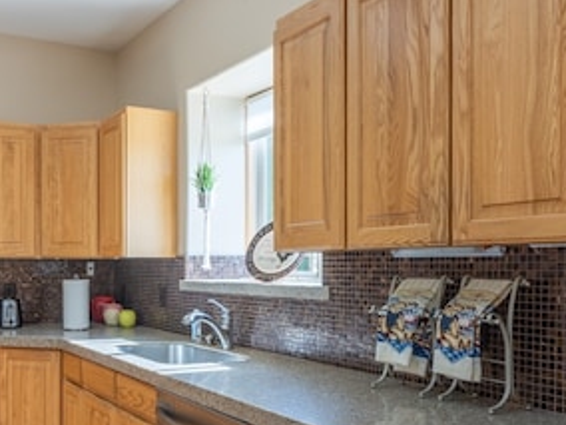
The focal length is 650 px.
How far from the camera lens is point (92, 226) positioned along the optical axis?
3815mm

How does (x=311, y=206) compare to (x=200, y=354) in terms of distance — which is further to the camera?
(x=200, y=354)

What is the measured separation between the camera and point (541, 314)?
1768mm

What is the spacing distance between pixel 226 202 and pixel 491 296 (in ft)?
6.50

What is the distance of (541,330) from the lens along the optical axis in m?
1.76

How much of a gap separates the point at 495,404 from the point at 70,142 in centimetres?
296

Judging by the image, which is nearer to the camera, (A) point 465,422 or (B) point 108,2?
(A) point 465,422

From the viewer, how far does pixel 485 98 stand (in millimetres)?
1561

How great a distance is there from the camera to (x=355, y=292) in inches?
92.7

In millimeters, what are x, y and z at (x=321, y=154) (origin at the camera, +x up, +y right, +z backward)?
(173, 111, -2049)

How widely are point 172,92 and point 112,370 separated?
1.77m

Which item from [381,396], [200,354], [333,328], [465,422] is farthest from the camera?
[200,354]

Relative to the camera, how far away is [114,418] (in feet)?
8.60

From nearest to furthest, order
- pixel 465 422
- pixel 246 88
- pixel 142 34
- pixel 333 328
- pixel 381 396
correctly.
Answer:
pixel 465 422 → pixel 381 396 → pixel 333 328 → pixel 246 88 → pixel 142 34

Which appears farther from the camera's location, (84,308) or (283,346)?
(84,308)

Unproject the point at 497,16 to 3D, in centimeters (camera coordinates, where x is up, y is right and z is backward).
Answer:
(43, 47, -155)

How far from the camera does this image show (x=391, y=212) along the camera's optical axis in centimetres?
179

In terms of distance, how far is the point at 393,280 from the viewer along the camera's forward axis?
2.15m

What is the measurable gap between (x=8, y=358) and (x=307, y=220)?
210cm

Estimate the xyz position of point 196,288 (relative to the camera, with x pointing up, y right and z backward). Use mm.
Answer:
(-402, -463, -3370)

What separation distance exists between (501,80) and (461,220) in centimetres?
32

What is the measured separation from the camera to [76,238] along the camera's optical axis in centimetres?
383

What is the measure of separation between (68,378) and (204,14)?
202 cm
